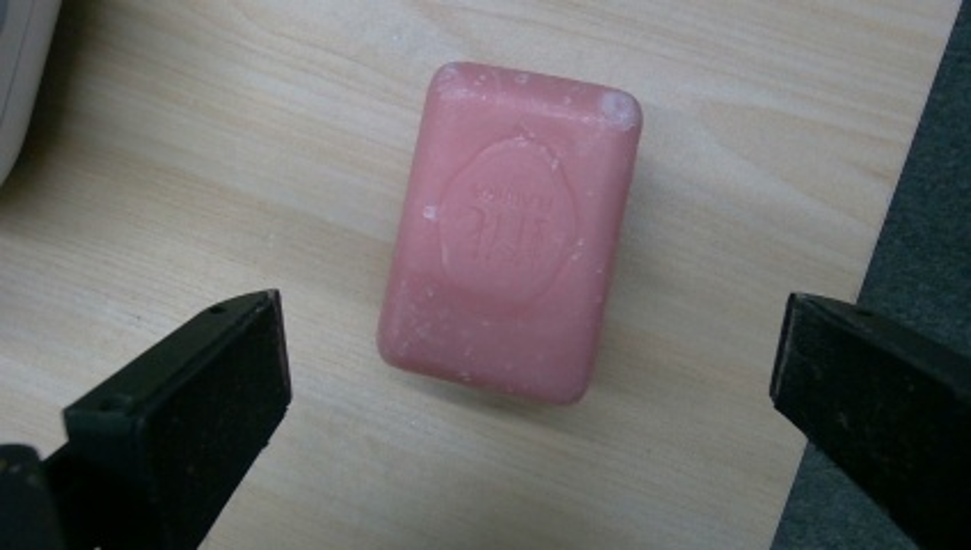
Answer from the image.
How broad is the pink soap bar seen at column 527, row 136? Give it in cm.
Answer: 5.0
